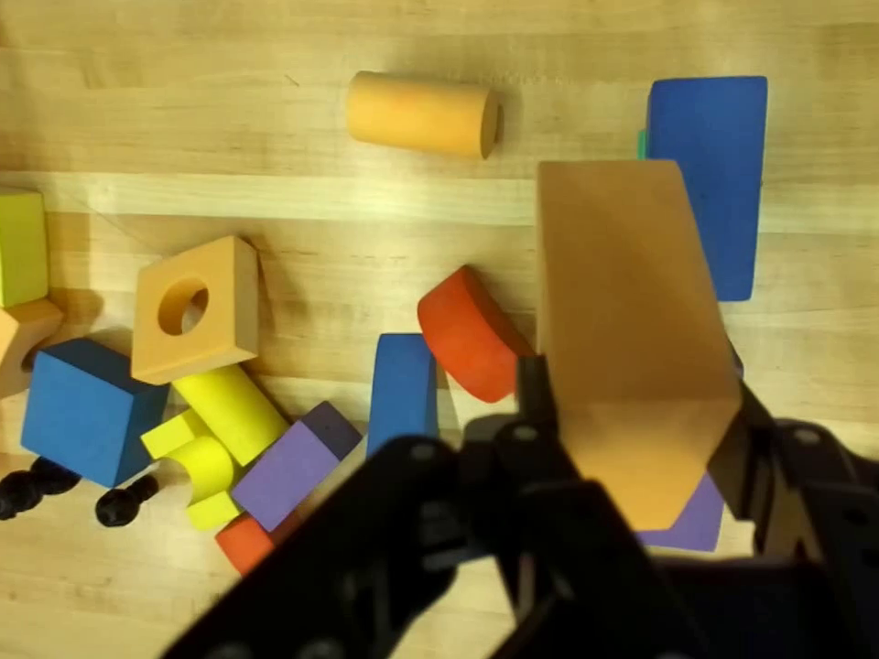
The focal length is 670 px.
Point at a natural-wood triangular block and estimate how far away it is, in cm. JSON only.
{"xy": [629, 283], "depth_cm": 14.8}
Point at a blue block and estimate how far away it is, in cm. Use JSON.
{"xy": [719, 164], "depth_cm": 22.2}
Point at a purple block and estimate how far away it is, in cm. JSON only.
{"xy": [697, 525], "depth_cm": 25.2}
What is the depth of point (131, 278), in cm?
45.2
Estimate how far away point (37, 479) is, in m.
0.457
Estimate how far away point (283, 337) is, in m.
0.439
